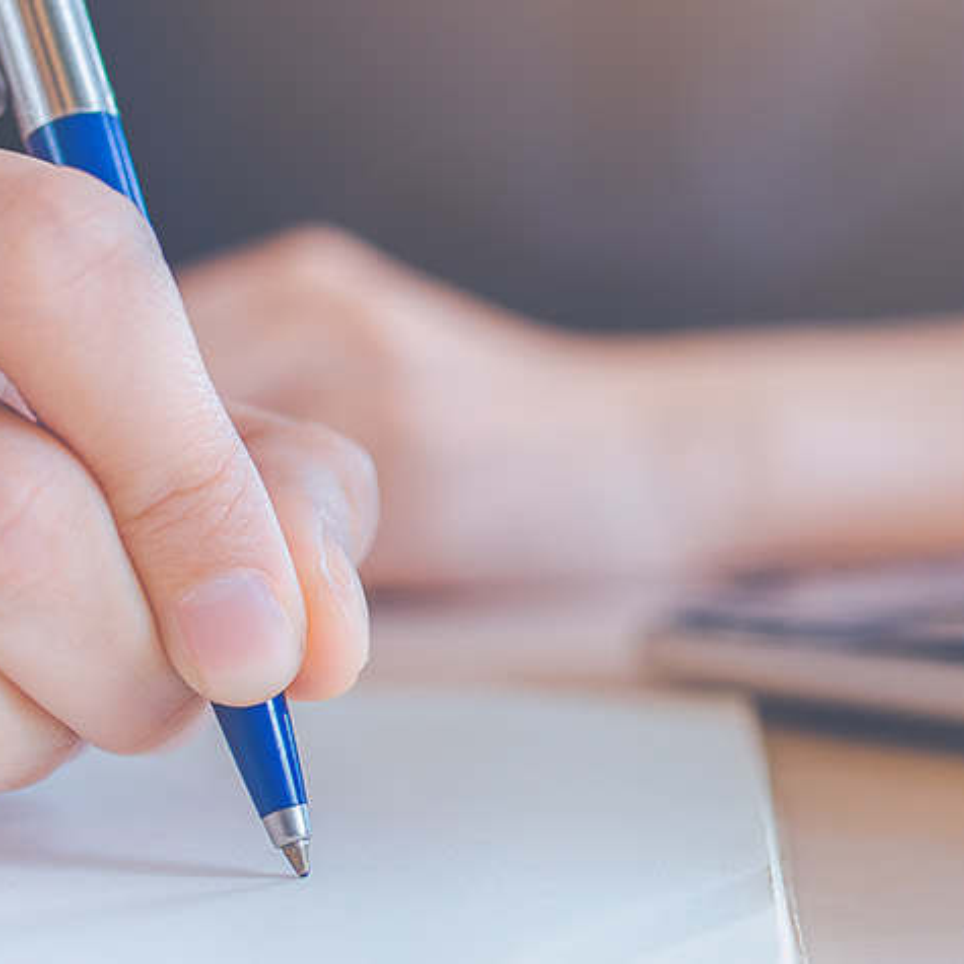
I'd like the distance from the camera to the blue pen barrel at (236, 721). 0.30 meters
